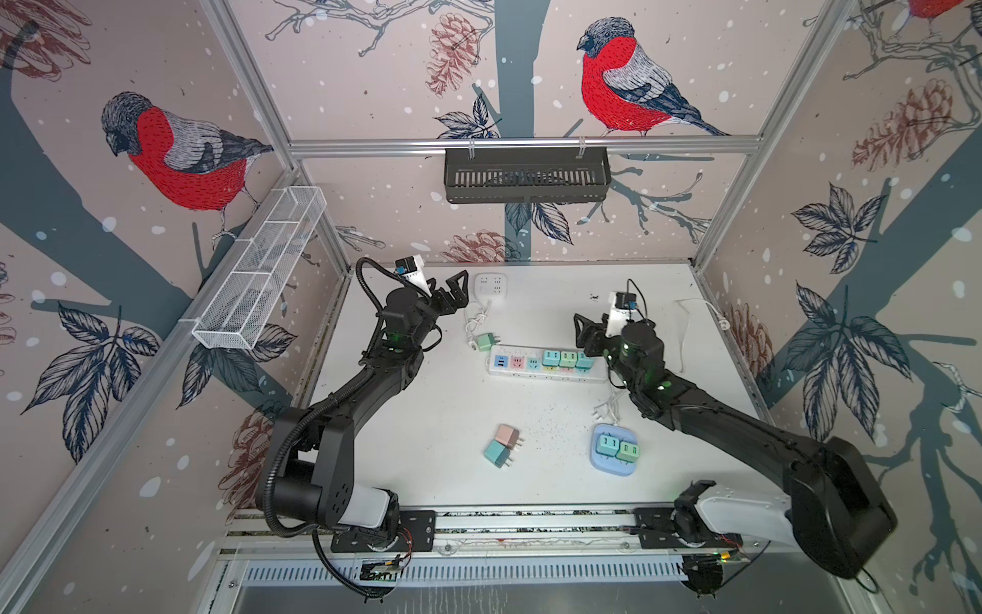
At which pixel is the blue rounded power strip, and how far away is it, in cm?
(611, 464), 80.6 cm
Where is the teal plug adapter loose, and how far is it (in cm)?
(608, 445), 78.8 cm
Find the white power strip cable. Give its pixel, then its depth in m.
(723, 324), 1.108 m
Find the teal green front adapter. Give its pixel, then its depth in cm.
(495, 452), 83.5 cm
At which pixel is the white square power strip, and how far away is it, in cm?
(492, 285), 114.7 cm
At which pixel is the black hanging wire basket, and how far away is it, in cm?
(471, 175), 95.8 cm
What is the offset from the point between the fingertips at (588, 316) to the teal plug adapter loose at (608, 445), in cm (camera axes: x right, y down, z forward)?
3.0, 27.1, -4.7
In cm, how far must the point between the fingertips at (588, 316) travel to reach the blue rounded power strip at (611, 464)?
32.4
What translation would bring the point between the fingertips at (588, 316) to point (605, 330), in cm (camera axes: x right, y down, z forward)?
1.0, 2.2, -10.1
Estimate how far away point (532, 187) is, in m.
1.070
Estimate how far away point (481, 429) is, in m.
0.886
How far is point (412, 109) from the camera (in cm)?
90.5
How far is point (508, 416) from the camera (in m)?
0.906
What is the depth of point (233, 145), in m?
0.796
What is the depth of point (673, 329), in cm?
106.9
